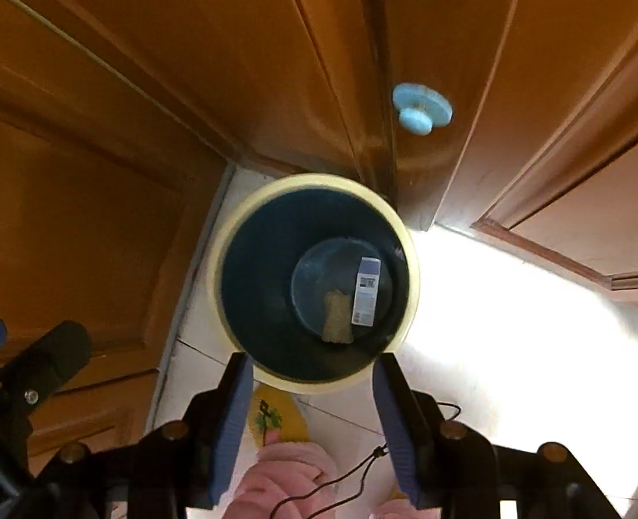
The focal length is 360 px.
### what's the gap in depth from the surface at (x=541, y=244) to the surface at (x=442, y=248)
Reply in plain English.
About 164 millimeters further away.

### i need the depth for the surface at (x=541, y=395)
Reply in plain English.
Roughly 493 millimeters from the viewpoint.

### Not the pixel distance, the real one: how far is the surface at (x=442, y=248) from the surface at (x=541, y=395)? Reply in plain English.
About 314 millimeters apart.

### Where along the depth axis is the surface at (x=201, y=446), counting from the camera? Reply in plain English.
73 millimeters, roughly.

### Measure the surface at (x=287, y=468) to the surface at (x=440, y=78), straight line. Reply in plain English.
About 532 millimeters apart.

